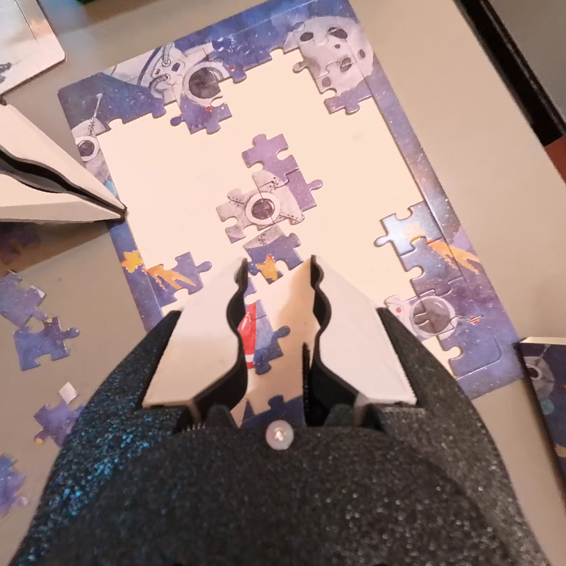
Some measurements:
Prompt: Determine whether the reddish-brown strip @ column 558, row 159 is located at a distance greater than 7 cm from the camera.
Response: Yep

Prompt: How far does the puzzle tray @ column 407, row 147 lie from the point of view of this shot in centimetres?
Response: ~16.2 cm

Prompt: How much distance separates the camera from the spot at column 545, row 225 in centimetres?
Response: ~15.5 cm

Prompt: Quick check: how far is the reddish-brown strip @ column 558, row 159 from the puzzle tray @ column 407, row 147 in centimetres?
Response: ~10.0 cm

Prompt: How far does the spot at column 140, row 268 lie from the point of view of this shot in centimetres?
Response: ~16.1 cm

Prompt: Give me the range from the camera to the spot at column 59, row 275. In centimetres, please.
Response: ~16.2 cm

